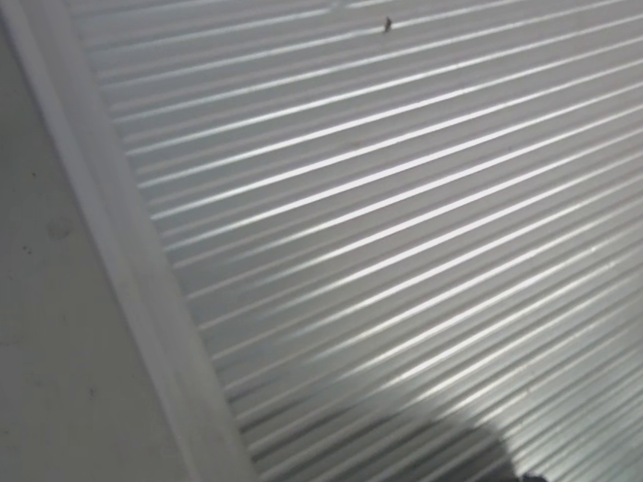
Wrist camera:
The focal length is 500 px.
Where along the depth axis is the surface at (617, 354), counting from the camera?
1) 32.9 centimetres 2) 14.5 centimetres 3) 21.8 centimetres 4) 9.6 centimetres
4
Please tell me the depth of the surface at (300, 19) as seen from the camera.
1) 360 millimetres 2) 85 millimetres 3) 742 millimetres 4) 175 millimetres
2
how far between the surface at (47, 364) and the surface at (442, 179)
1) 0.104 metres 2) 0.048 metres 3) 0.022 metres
1
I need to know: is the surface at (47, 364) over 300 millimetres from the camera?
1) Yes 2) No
2
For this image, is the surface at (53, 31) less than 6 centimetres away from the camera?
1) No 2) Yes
1
